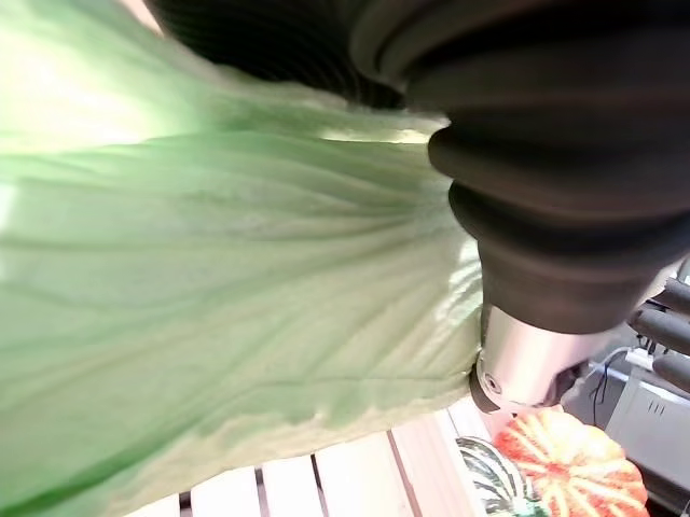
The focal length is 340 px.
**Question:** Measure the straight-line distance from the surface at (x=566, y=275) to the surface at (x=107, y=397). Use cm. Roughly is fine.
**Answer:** approximately 10 cm

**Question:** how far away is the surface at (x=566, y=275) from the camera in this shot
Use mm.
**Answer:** approximately 64 mm

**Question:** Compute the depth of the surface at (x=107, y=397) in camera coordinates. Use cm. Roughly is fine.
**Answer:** approximately 8 cm

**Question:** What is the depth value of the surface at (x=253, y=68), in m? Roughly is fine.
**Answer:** approximately 0.09 m

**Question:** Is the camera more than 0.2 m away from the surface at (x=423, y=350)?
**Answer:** no

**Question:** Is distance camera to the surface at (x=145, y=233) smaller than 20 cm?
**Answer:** yes

